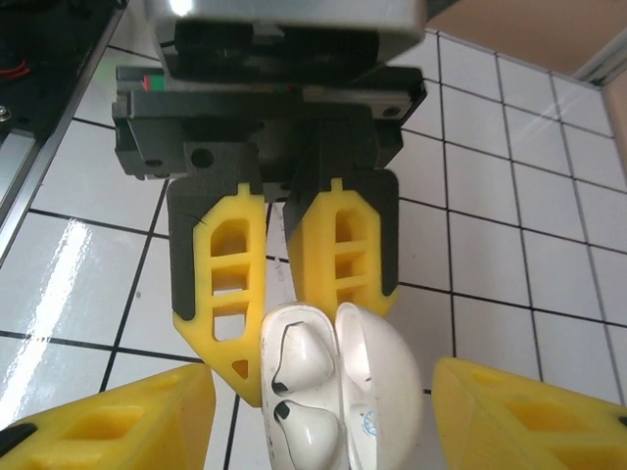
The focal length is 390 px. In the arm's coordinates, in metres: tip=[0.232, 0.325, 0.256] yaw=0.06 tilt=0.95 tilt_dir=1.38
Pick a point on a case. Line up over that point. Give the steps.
Case: at (294, 392)
Where the gripper would land: (317, 383)
Error right in the image ≈ -0.005 m
Error up in the image ≈ -0.002 m
Image right, in the arm's axes = (cos(yaw), sin(yaw)) = (cos(0.06), sin(0.06)) = (0.998, 0.060)
Image up, in the arm's axes = (-sin(yaw), cos(yaw)) = (-0.060, 0.998)
Move = error right × image right + error up × image up = -0.005 × (0.998, 0.060) + (-0.002) × (-0.060, 0.998) = (-0.005, -0.002) m
Goal = tip + move = (0.232, 0.325) + (-0.005, -0.002) = (0.227, 0.323) m
Distance to move = √((-0.005)² + (-0.002)²) = 0.005 m
Already lined up (within 0.02 m)? 0.005 < 0.02, so yes
